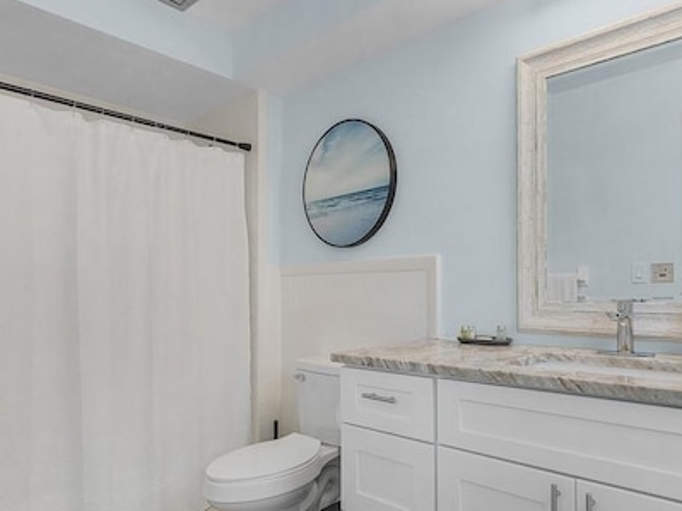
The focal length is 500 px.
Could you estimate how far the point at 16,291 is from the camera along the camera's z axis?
2034 millimetres

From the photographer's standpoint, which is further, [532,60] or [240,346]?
[240,346]

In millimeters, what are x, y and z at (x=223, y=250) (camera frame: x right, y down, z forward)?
(-588, -19, 2650)

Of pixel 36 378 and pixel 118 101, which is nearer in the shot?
pixel 36 378

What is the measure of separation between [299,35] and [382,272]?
1.10 m

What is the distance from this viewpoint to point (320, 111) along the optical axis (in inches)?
103

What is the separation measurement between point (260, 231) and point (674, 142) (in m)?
1.97

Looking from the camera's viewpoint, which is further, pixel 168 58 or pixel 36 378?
pixel 168 58

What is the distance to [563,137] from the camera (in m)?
1.69

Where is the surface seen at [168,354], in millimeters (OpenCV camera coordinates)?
(-788, 468, 2407)

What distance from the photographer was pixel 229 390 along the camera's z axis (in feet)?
8.50

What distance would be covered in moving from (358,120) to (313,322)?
3.34 ft

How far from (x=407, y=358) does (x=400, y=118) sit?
1177 millimetres

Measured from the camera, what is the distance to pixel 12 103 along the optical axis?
6.82ft

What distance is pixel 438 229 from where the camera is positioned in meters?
2.02

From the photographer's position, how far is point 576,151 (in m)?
1.66

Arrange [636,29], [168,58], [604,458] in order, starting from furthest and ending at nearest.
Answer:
[168,58]
[636,29]
[604,458]

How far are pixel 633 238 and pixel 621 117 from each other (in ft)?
1.32

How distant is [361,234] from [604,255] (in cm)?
108

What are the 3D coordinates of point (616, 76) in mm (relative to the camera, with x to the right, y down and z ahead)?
(900, -583, 1572)

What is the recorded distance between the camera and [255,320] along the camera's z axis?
275cm

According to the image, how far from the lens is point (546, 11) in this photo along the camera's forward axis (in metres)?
1.74

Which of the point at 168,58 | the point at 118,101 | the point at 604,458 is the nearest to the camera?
the point at 604,458
